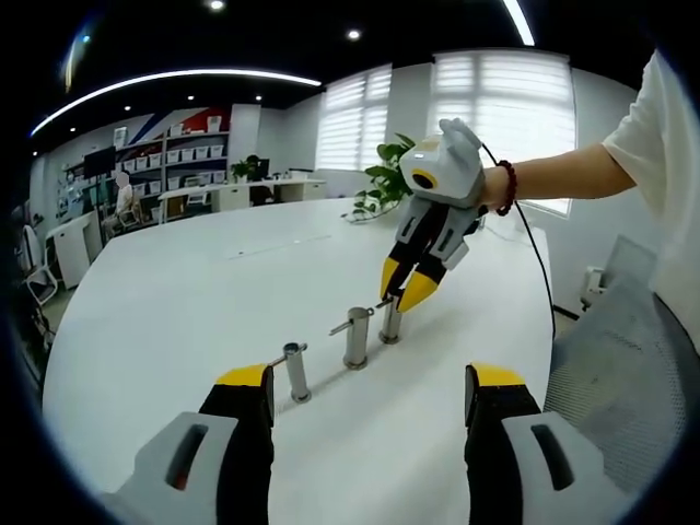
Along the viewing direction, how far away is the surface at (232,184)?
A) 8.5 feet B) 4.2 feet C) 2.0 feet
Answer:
A)
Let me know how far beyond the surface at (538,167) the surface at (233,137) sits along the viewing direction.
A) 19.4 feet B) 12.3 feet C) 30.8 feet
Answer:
B)
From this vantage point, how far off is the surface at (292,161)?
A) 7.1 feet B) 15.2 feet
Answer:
B)
